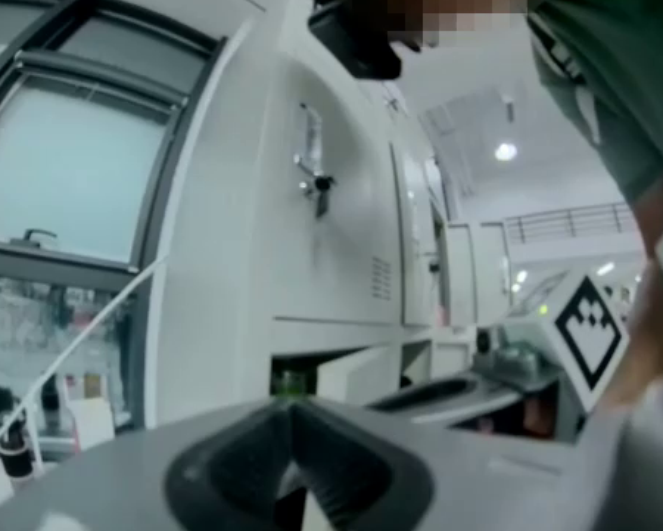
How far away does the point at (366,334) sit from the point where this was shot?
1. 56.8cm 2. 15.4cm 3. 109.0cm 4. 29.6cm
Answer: 4
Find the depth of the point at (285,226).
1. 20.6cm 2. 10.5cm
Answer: 1
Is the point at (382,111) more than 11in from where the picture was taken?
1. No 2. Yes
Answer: 2
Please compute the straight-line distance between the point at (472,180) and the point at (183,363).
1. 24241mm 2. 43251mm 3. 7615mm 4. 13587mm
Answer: 3
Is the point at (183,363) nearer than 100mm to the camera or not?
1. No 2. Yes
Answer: 1
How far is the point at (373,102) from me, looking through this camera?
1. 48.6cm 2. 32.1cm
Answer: 1
